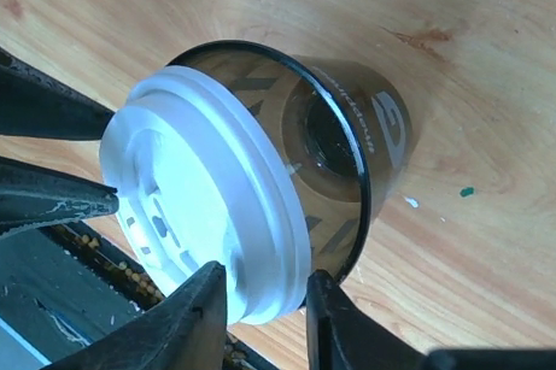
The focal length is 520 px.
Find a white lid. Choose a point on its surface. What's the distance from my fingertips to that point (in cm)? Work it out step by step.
Where the fingertips would meet: pixel (264, 274), depth ~ 14.9 cm
White lid: pixel (189, 157), depth ~ 14.0 cm
Ahead = object depth - fingertip depth = 14.0 - 14.9 = -0.9 cm
Right of the fingertips ~ -2.0 cm
Down from the fingertips ~ -3.3 cm
Total distance = sqrt(ahead**2 + right**2 + down**2) = sqrt((-0.9)**2 + (-2.0)**2 + (-3.3)**2) = 4.0 cm
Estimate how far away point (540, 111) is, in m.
0.200
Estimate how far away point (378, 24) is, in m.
0.220
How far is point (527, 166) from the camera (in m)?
0.209
